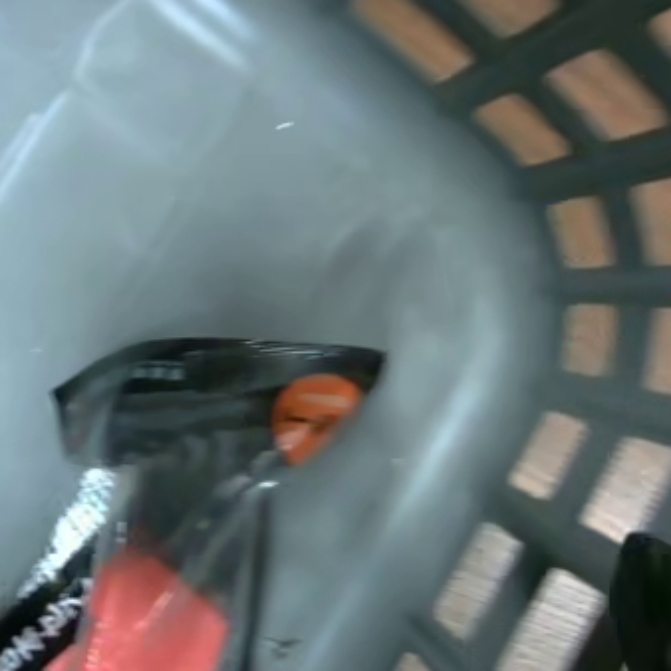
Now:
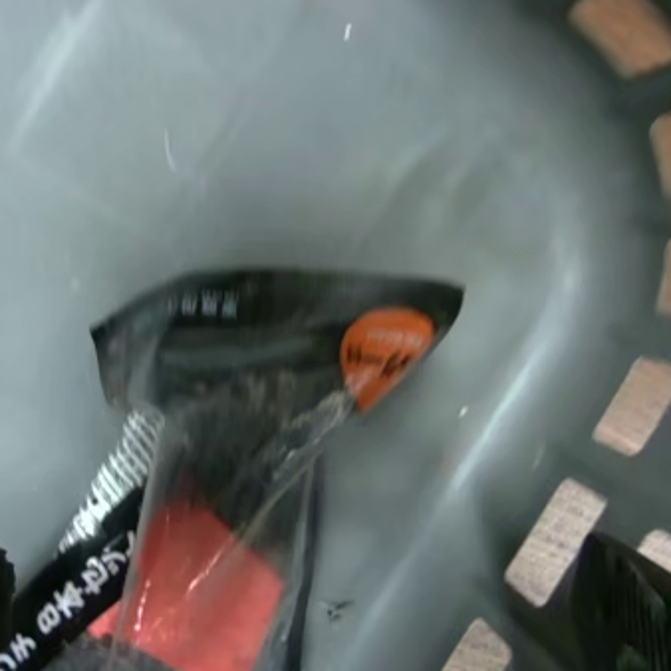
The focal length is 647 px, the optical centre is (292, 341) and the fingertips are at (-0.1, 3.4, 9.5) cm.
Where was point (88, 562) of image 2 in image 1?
[46, 608]
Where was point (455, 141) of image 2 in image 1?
[383, 218]
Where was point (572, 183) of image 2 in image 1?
[487, 255]
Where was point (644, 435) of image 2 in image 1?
[546, 480]
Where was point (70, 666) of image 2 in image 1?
out of view
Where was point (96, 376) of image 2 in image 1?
[55, 434]
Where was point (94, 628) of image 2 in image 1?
[51, 670]
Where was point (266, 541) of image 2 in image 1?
[212, 585]
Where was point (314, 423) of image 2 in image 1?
[251, 478]
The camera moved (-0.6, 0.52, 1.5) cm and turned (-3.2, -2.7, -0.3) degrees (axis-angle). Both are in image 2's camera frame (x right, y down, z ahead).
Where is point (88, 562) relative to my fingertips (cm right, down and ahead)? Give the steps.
In image 1: (46, 608)
Lens distortion: small
Corrected for the turn = (46, 608) rotated by (3.2, 2.7, 0.3) degrees = (84, 562)
Shift in x = 84 − 88 = -4 px, too small to triangulate
Depth ≈ 12.6 cm
Right of the camera = (x − centre x) × depth / focal length = (88 − 292) × 12.6 / 647 = -4.0 cm
Down from the camera = (y − centre y) × depth / focal length = (562 − 341) × 12.6 / 647 = 4.3 cm
From the fingertips = (right, down, depth) − fingertips = (-4.0, 4.3, 12.6) − (-0.1, 3.4, 9.5) = (-3.9, 0.9, 3.1) cm
Would the fingertips close on that exact spot? no
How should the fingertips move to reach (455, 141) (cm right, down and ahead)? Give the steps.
In image 1: (383, 218)
Lens distortion: small
Corrected for the turn = (383, 218) rotated by (3.2, 2.7, 0.3) degrees = (416, 180)
Shift in x = 416 − 455 = -39 px
Pixels from centre = 416 − 292 = 124 px
Depth = (focal length × move right − pixels from centre × move ahead) / shift = (647 × (-0.6) − 124 × 1.5) / (-39) = (-388.2 − 186) / (-39) = -574.2 / (-39) = 14.7 cm
Right of the camera = (x − centre x) × depth / focal length = (455 − 292) × 14.7 / 647 = 3.7 cm
Down from the camera = (y − centre y) × depth / focal length = (141 − 341) × 14.7 / 647 = -4.5 cm
From the fingertips = (right, down, depth) − fingertips = (3.7, -4.5, 14.7) − (-0.1, 3.4, 9.5) = (3.8, -7.9, 5.2) cm
Would the fingertips close on that exact spot? no
